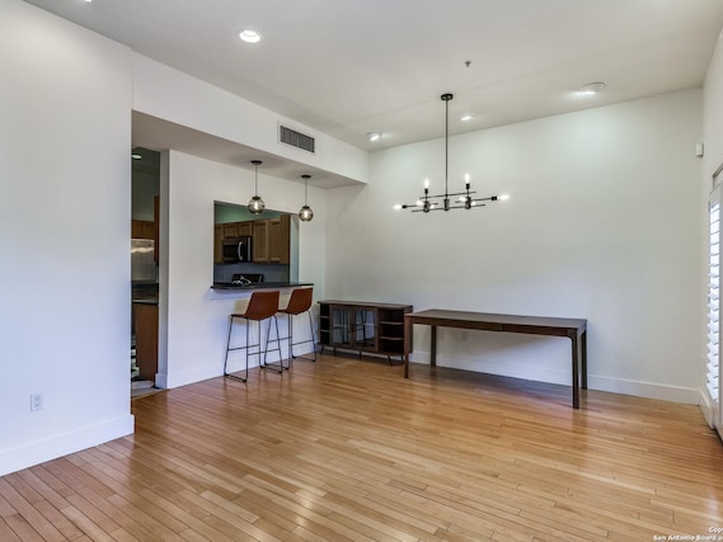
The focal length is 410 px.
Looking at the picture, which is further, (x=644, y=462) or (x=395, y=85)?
(x=395, y=85)

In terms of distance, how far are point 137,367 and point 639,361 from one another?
220 inches

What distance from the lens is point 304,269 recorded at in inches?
244

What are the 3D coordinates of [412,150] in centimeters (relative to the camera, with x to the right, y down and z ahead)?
(70, -167, 566)

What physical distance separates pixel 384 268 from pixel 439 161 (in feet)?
5.43

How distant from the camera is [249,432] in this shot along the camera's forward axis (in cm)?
321

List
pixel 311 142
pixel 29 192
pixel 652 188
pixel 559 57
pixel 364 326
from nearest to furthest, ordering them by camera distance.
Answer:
pixel 29 192 → pixel 559 57 → pixel 652 188 → pixel 311 142 → pixel 364 326

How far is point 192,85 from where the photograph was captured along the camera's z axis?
3660mm

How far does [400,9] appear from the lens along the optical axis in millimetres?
2715

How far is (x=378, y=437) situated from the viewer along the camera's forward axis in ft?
10.3

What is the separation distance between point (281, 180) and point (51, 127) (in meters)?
3.22

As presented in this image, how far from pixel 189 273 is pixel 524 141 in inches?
164

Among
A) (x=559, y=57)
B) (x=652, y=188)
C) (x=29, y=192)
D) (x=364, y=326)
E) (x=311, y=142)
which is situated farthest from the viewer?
(x=364, y=326)

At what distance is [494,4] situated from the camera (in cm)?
267

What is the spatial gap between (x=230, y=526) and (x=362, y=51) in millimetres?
3329

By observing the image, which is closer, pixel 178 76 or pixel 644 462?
pixel 644 462

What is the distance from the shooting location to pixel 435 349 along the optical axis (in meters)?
5.44

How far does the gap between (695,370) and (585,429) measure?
5.10 feet

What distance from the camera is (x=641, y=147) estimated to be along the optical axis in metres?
4.16

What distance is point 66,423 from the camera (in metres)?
2.86

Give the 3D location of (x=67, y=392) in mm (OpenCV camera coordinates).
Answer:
(-2088, 867, 2864)

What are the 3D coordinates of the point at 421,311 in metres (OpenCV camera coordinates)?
(0.79, 0.54, 5.42)

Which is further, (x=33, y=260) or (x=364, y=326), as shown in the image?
(x=364, y=326)
